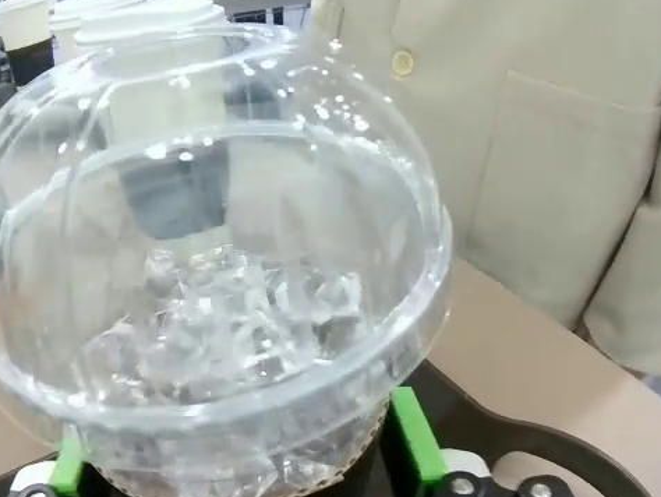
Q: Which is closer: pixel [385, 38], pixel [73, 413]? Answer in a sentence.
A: Comparing how far pixel [385, 38] and pixel [73, 413] are from the camera, the nearer is pixel [73, 413].
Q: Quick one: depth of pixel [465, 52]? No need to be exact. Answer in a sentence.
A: The range from the camera to pixel [465, 52] is 327 mm.
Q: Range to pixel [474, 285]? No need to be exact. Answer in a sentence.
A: The camera is separated from pixel [474, 285] by 306 mm.
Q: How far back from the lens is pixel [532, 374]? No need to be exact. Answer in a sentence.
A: The distance between the lens and pixel [532, 374] is 245 mm.
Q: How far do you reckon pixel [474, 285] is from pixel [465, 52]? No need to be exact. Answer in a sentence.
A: A straight line from pixel [474, 285] to pixel [465, 52] would be 161 mm long.
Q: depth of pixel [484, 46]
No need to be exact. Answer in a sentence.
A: Measured from the camera, pixel [484, 46] is 315 mm away.
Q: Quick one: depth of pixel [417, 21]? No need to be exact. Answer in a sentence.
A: Measured from the camera, pixel [417, 21] is 343 mm away.
